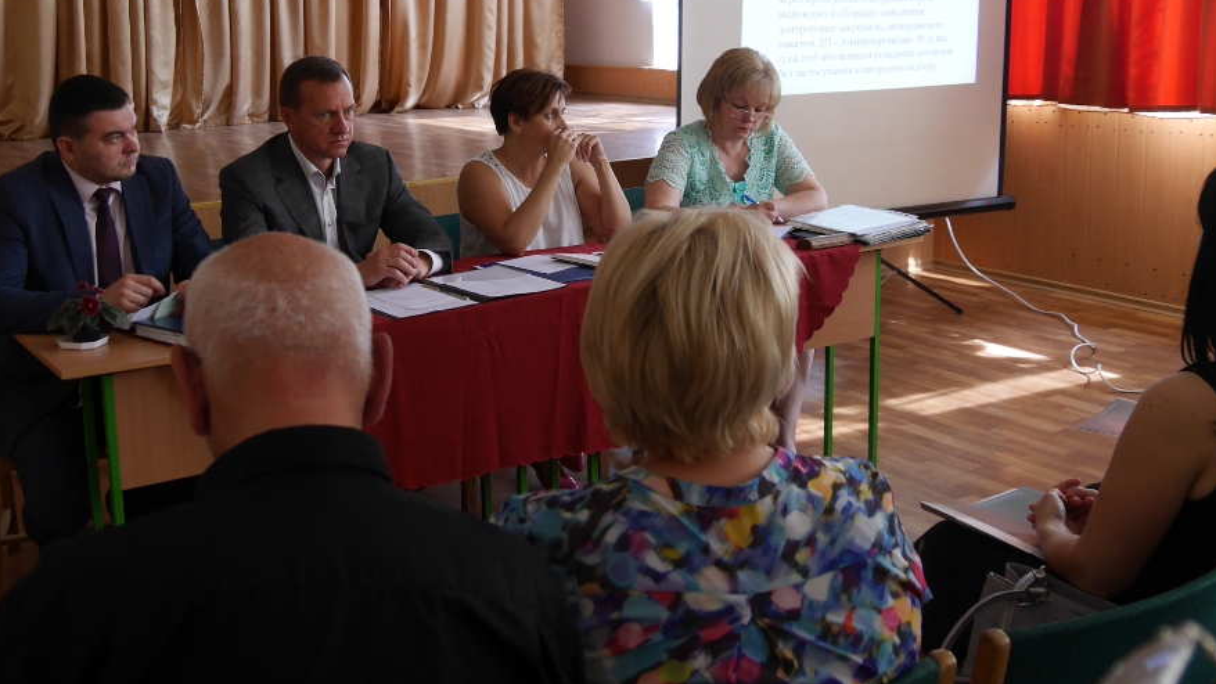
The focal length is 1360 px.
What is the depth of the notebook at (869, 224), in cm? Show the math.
Edges: (799, 216), (926, 233)
Actual size ~ 37.0 cm
Apparent size = sqrt((926 - 799)**2 + (233 - 216)**2) = 128 px
Depth = focal length * actual size / apparent size = 1360 * 37.0 / 128 = 393.1 cm
